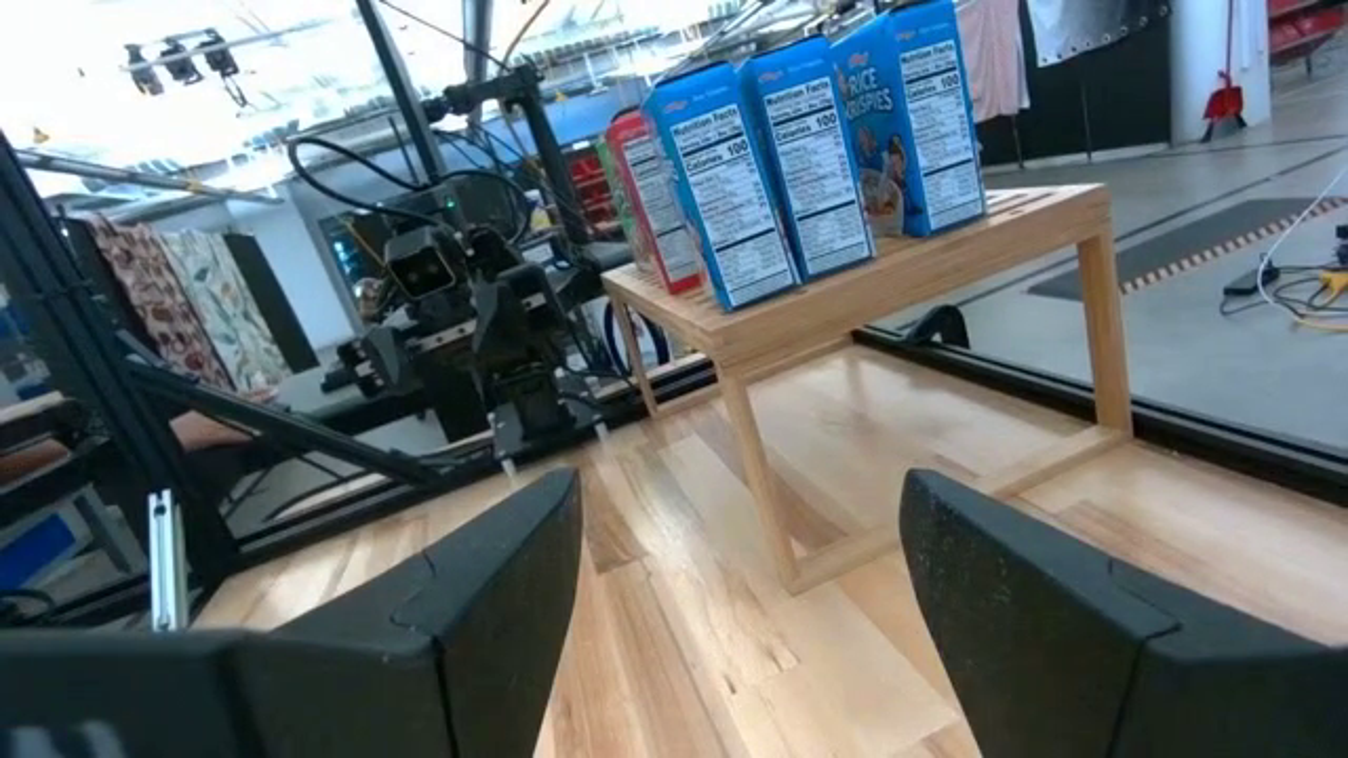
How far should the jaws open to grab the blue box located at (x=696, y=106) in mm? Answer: I'd put it at 48 mm.
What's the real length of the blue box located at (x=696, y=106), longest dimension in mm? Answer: It's 123 mm long.
